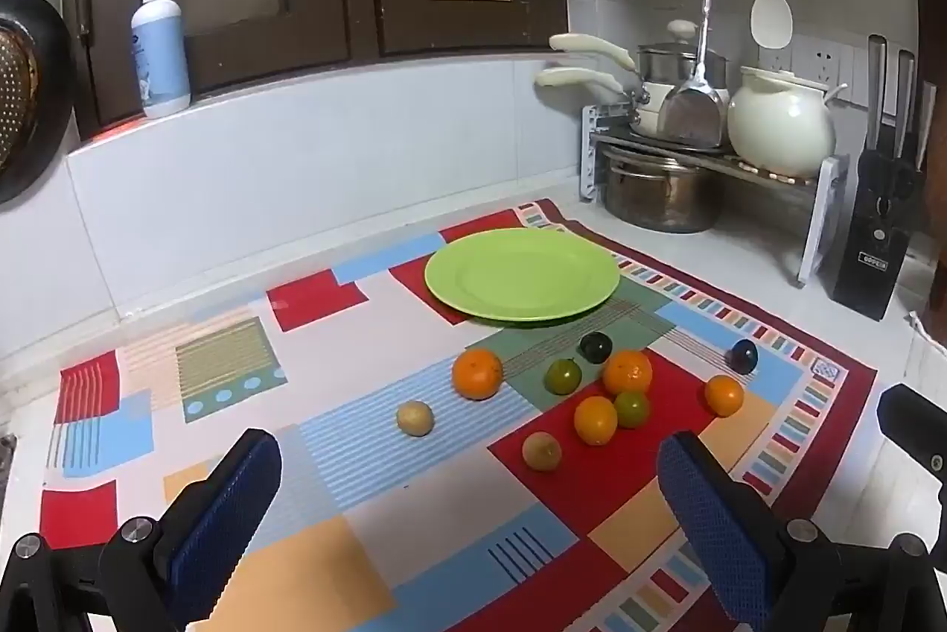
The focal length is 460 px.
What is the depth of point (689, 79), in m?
0.521
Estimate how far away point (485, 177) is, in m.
0.643
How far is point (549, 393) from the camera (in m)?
0.361
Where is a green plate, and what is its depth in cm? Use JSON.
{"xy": [509, 273], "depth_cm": 53.1}
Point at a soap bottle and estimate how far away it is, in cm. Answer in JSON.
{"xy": [158, 30], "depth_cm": 32.6}
